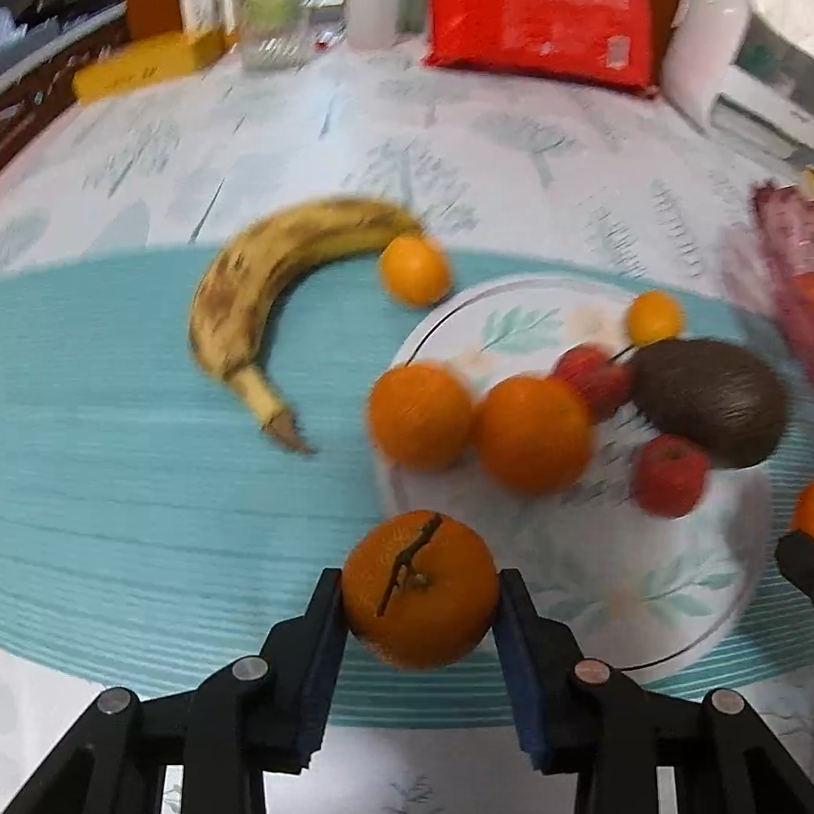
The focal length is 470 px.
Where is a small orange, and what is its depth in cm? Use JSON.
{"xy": [439, 609], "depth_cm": 9.5}
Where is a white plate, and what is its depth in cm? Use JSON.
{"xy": [649, 593], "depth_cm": 16.8}
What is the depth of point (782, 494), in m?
0.19
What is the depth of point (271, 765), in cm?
6.1
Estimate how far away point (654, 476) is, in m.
0.16
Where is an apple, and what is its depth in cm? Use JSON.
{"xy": [586, 368], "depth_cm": 17.7}
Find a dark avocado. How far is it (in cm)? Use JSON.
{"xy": [707, 392], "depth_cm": 16.1}
